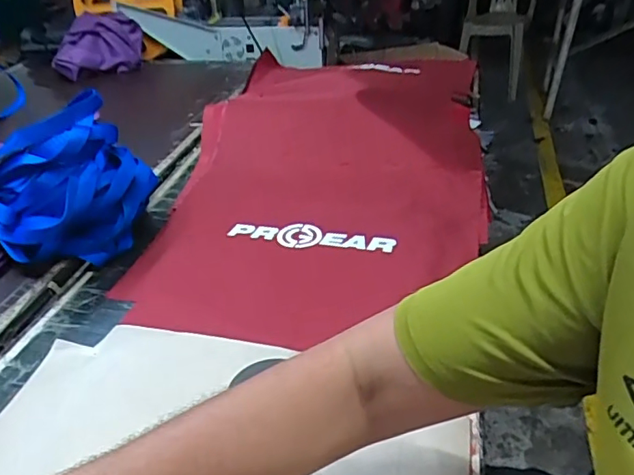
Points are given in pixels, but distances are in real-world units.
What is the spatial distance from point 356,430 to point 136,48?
1854 mm

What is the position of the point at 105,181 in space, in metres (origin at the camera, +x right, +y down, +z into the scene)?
(-0.330, -0.088, 0.812)

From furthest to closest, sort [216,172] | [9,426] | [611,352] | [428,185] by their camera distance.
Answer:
[216,172] → [428,185] → [9,426] → [611,352]

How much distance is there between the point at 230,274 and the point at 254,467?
50.2 cm

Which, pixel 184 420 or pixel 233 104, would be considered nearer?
pixel 184 420

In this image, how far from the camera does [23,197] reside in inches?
31.34

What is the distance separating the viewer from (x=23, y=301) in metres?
0.759

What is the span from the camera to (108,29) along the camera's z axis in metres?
1.801

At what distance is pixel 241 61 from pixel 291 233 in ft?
3.209

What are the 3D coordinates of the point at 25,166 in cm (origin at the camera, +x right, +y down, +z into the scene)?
(-44.5, -10.8, 78.6)

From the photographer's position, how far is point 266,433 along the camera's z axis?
0.372 meters

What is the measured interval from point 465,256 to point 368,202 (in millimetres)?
202

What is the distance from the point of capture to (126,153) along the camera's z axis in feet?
2.842

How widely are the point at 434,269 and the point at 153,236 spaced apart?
0.488m

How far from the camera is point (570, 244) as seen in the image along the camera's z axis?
29.6 cm

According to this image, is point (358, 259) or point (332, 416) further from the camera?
point (358, 259)

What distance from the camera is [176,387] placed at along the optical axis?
25.25 inches

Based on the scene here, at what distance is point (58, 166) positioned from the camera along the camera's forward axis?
788 mm

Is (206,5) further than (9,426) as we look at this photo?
Yes

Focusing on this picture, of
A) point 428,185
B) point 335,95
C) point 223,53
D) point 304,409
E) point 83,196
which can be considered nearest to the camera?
point 304,409

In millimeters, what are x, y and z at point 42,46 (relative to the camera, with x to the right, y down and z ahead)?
(-1099, -764, 2061)

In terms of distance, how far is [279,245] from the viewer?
869 mm

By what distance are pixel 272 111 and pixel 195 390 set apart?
675 mm
